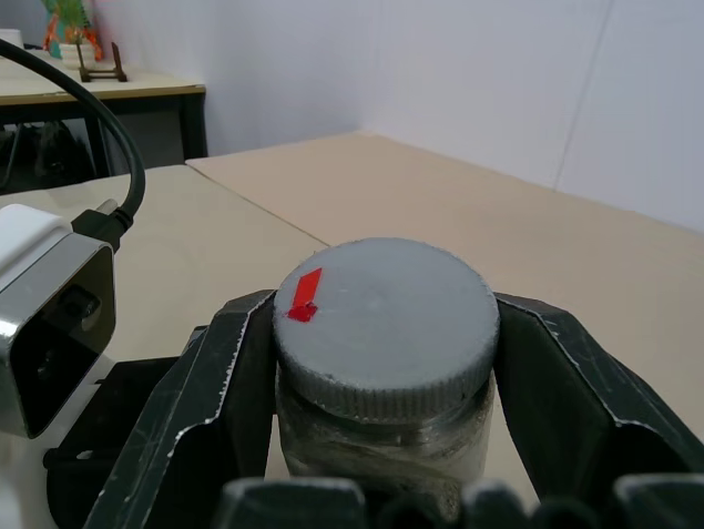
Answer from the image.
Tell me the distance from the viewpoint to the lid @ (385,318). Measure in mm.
Around 86 millimetres.

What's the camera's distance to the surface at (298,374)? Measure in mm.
About 78 millimetres from the camera.

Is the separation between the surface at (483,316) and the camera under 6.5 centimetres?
no

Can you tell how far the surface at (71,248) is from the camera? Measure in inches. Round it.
It's roughly 4 inches from the lens.

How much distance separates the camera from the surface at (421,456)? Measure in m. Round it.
Somewhere near 0.08 metres.

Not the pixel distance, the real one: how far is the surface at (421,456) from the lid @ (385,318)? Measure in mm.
Just about 27 millimetres.

